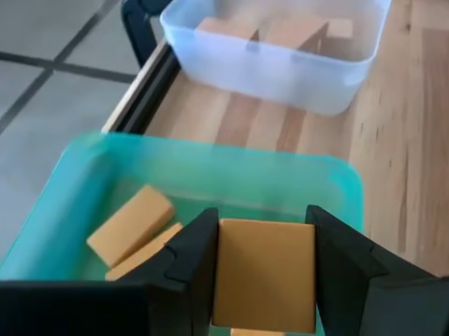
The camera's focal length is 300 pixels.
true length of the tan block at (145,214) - 6.0 centimetres.
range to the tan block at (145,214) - 22.2 centimetres.
